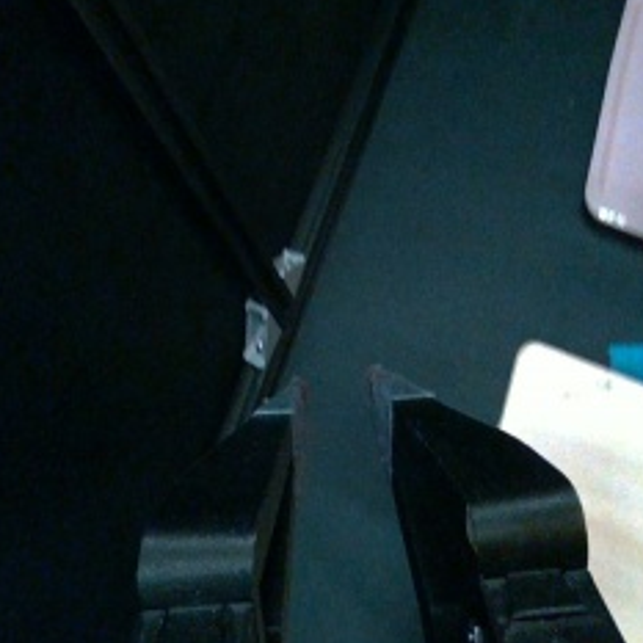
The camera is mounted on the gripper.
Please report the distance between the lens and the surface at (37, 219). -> Roughly 0.178 metres.
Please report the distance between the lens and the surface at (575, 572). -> Roughly 0.071 metres.
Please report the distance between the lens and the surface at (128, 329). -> Roughly 0.233 metres.
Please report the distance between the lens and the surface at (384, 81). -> Roughly 0.414 metres.
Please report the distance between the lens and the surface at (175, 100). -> Roughly 0.211 metres.
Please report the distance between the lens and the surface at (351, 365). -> Roughly 0.336 metres.
